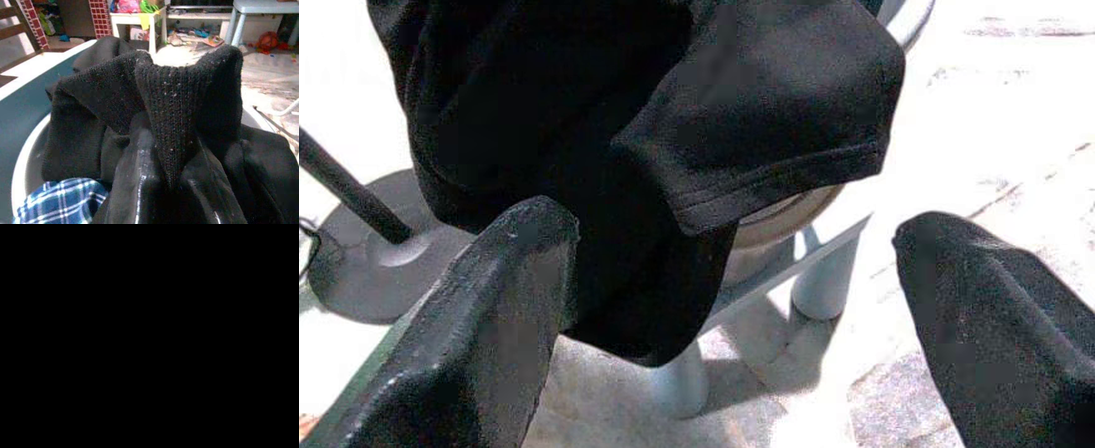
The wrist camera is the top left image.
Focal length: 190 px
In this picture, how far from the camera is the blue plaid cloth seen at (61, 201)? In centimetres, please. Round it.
14cm

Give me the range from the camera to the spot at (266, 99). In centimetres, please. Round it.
120cm

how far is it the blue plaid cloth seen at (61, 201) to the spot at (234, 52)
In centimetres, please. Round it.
16cm

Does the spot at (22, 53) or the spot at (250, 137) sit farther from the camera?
the spot at (22, 53)

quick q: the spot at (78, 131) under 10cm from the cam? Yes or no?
no

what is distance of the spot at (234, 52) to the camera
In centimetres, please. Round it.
8cm

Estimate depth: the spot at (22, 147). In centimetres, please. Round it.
27cm

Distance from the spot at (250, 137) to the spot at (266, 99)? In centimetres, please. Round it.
118cm

